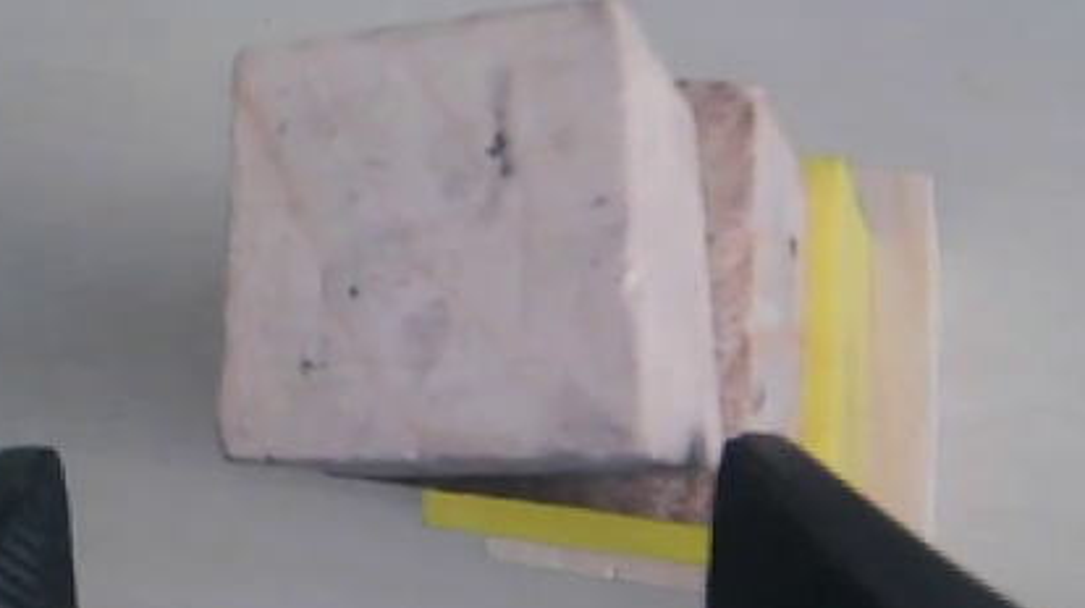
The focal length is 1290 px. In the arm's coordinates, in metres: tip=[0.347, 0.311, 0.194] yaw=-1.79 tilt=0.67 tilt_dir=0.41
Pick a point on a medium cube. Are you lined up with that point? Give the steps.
Medium cube: pixel (753, 252)
Where the gripper would land if lowered vertically: (590, 491)
Offset right in the image ≈ 0.028 m
Offset up in the image ≈ 0.029 m
Image right, in the arm's axes = (cos(yaw), sin(yaw)) = (cos(-1.79), sin(-1.79)) = (-0.217, -0.976)
Image up, in the arm's axes = (-sin(yaw), cos(yaw)) = (0.976, -0.217)
Move = offset right * image right + offset up * image up = 0.028 * (-0.217, -0.976) + 0.029 * (0.976, -0.217) = (0.022, -0.034) m
New position = tip + move = (0.347, 0.311) + (0.022, -0.034) = (0.369, 0.277) m
Distance to move = sqrt(0.022^2 + (-0.034)^2) = 0.040 m
Lined up (within 0.02 m)? 0.040 >= 0.02, so no
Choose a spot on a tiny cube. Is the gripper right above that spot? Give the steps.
Tiny cube: pixel (446, 242)
Where the gripper would land if lowered vertically: (590, 491)
Offset right in the image ≈ 0.007 m, ignoring height (the point only appears left of the landing spot because of the viewpoint)
Offset up in the image ≈ 0.026 m
Image right, in the arm's axes = (cos(yaw), sin(yaw)) = (cos(-1.79), sin(-1.79)) = (-0.217, -0.976)
Image up, in the arm's axes = (-sin(yaw), cos(yaw)) = (0.976, -0.217)
Move = offset right * image right + offset up * image up = 0.007 * (-0.217, -0.976) + 0.026 * (0.976, -0.217) = (0.024, -0.012) m
New position = tip + move = (0.347, 0.311) + (0.024, -0.012) = (0.371, 0.299) m
Distance to move = sqrt(0.024^2 + (-0.012)^2) = 0.027 m
Lined up (within 0.02 m)? 0.027 >= 0.02, so no
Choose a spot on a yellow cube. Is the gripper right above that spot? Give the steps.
Yellow cube: pixel (832, 310)
Where the gripper would land if lowered vertically: (590, 491)
Offset right in the image ≈ 0.032 m
Offset up in the image ≈ 0.026 m
Image right, in the arm's axes = (cos(yaw), sin(yaw)) = (cos(-1.79), sin(-1.79)) = (-0.217, -0.976)
Image up, in the arm's axes = (-sin(yaw), cos(yaw)) = (0.976, -0.217)
Move = offset right * image right + offset up * image up = 0.032 * (-0.217, -0.976) + 0.026 * (0.976, -0.217) = (0.018, -0.037) m
New position = tip + move = (0.347, 0.311) + (0.018, -0.037) = (0.365, 0.274) m
Distance to move = sqrt(0.018^2 + (-0.037)^2) = 0.041 m
Lined up (within 0.02 m)? 0.041 >= 0.02, so no
